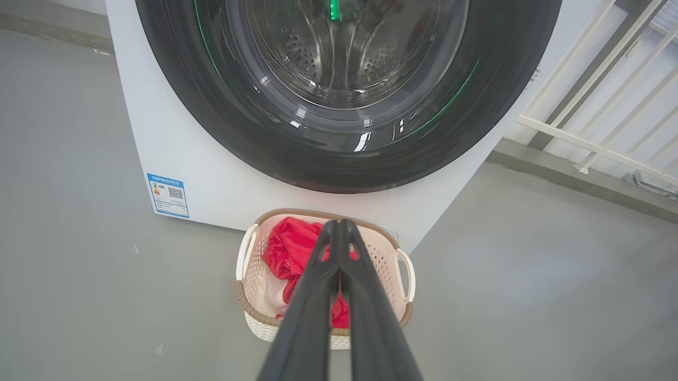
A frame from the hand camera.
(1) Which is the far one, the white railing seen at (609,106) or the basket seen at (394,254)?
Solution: The white railing
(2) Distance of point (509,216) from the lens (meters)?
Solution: 0.96 meters
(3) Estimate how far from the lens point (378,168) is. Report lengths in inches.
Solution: 16 inches
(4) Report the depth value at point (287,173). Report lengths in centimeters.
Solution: 42 centimeters
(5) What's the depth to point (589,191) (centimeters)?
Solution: 126 centimeters
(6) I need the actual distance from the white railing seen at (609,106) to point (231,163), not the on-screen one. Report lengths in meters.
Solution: 1.70 meters
